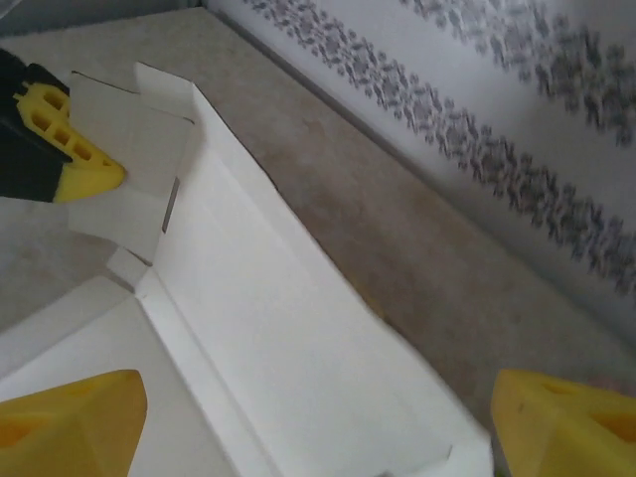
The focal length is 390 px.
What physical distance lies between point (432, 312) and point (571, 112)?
0.850ft

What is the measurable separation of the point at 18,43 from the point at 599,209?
0.781 meters

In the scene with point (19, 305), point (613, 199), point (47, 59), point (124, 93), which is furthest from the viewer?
point (47, 59)

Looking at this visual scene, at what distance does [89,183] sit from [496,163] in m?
0.454

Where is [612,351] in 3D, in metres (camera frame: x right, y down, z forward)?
(0.342, 0.126, 0.448)

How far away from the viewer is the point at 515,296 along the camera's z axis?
18.29 inches

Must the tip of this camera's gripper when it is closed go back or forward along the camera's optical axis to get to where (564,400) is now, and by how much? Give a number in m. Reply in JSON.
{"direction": "back", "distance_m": 0.020}

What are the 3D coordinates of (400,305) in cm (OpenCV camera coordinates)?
(8.9, 6.8, 42.2)

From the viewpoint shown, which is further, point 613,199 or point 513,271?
point 513,271

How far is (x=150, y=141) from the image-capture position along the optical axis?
8.76 inches

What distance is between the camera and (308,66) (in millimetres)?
642

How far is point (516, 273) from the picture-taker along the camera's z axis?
1.598ft

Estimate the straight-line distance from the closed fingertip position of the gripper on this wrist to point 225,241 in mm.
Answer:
151

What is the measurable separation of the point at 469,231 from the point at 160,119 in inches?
16.54

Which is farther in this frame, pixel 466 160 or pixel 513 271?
pixel 466 160

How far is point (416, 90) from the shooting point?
52.8cm

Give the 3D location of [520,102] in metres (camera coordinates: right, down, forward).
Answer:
(0.231, -0.160, 0.443)

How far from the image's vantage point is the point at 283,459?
9.41 inches

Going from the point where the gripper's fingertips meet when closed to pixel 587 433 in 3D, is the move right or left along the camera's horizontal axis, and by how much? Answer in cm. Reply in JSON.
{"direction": "right", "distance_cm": 4.4}

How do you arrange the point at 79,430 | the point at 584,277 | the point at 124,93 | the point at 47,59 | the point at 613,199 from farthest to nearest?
the point at 47,59 → the point at 584,277 → the point at 613,199 → the point at 124,93 → the point at 79,430

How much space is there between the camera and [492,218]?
528mm

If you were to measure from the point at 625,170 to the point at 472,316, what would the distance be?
218mm

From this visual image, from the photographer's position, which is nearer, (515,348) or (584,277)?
(515,348)

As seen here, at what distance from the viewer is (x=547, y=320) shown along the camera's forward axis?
0.454 m

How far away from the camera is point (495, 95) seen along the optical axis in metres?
0.459

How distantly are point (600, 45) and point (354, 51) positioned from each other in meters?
0.309

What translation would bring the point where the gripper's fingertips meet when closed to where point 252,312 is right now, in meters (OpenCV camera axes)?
(-0.039, 0.006, 0.136)
